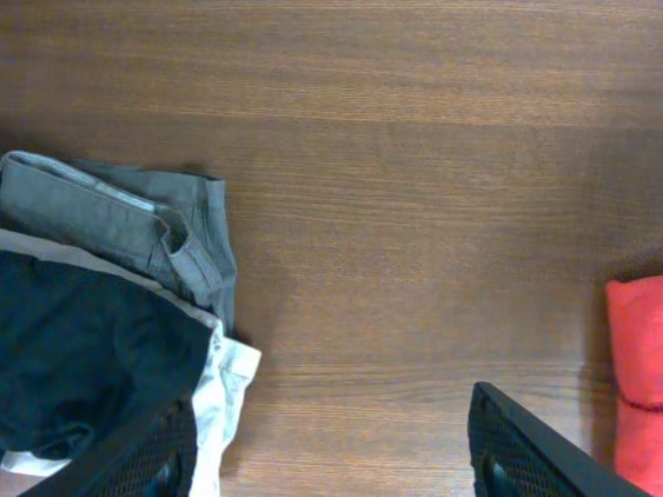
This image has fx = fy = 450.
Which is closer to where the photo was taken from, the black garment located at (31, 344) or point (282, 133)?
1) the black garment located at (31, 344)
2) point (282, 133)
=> 1
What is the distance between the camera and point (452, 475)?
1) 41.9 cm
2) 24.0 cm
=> 1
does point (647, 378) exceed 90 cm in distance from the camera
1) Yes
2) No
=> 2
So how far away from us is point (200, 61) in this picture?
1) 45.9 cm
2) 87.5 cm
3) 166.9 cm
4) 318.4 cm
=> 1
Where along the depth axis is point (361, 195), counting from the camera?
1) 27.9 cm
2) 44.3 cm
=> 2
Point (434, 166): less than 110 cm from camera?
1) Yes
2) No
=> 1
